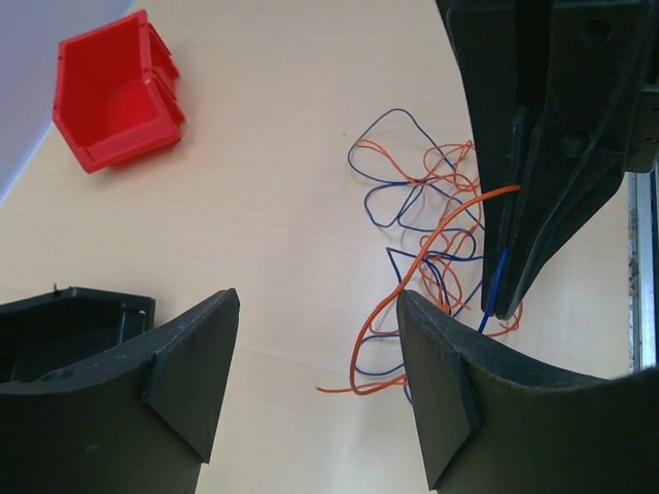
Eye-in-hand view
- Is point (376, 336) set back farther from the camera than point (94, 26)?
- no
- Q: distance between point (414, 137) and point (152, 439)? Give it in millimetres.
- Best guess: 397 mm.
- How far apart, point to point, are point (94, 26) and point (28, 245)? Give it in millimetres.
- approx 364 mm
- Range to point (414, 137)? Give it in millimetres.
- About 423 mm from the camera.
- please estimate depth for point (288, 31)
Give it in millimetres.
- Point (288, 31) sits about 540 mm away.
